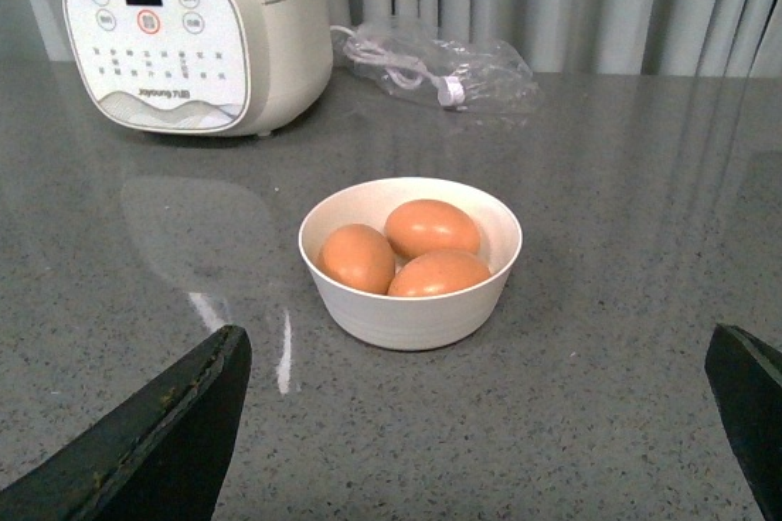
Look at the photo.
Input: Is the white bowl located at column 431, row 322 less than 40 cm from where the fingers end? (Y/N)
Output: Y
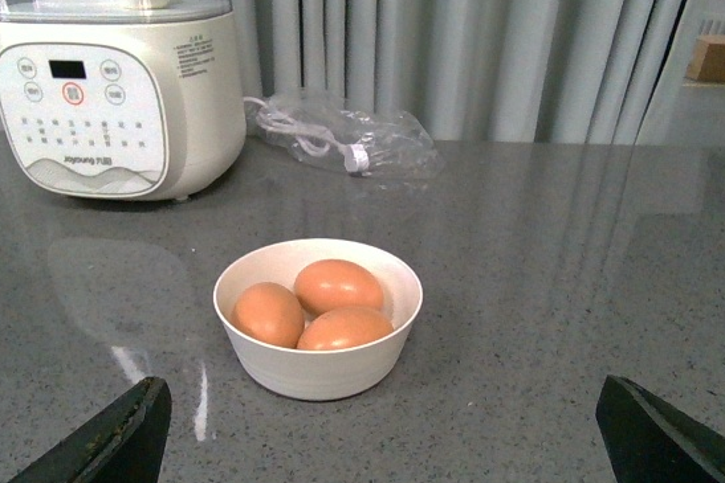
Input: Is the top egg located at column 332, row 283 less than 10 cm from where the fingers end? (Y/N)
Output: N
